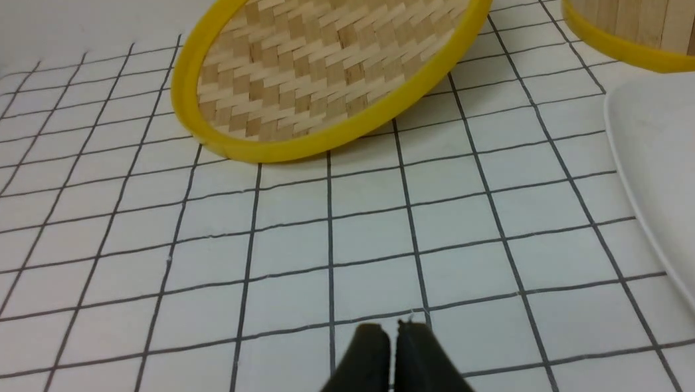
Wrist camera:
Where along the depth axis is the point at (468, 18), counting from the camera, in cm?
It's about 38 cm away.
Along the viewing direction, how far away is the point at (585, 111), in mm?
I'd say 395 mm.
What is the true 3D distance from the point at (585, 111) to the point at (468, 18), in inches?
Close to 4 in.
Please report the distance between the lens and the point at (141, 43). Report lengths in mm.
559 mm or so.
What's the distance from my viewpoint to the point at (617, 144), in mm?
Looks like 344 mm.
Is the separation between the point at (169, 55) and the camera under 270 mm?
no
